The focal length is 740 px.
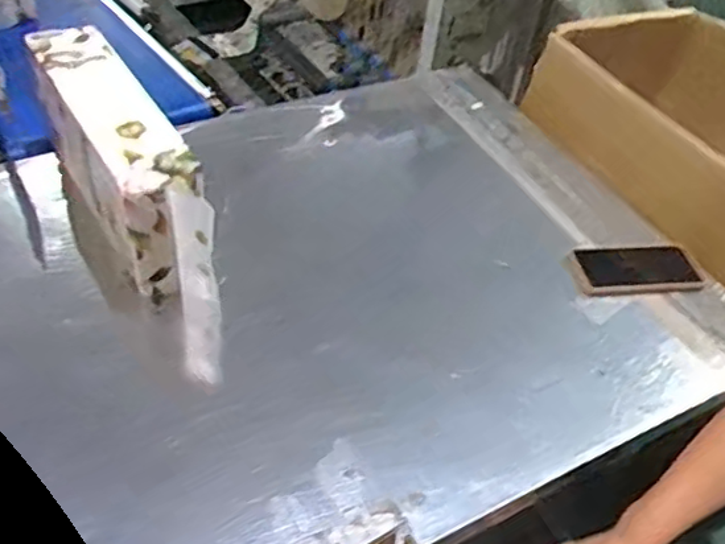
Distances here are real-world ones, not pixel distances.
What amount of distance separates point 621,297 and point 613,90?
0.992 ft

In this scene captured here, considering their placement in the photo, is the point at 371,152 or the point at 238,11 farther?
the point at 238,11

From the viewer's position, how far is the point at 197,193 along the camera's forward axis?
765 millimetres

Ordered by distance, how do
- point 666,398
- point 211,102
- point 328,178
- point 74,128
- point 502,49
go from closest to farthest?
point 666,398
point 74,128
point 328,178
point 211,102
point 502,49

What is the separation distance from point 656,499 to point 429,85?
74.2cm

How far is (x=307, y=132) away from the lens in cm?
106.4

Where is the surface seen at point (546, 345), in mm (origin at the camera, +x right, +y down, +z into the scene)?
(214, 85, 863)

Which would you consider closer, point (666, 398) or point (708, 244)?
point (666, 398)

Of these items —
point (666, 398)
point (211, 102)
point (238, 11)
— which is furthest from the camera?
point (238, 11)

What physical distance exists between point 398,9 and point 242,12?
104.7cm

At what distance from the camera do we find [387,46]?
77.92 inches

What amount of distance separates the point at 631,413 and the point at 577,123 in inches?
18.35

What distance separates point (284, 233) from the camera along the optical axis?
956 mm

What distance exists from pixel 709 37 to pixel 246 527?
1096mm

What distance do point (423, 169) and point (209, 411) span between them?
0.474m

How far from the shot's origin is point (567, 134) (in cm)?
109.2

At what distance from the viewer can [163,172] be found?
0.775m

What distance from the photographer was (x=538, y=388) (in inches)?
32.03

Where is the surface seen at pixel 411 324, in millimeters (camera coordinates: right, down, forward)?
(57, 61, 858)

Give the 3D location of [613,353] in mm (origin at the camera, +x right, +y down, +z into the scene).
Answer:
(292, 95, 862)

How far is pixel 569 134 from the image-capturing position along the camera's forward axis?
3.572ft

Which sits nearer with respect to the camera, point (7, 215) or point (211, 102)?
point (7, 215)

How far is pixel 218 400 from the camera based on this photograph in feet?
2.564
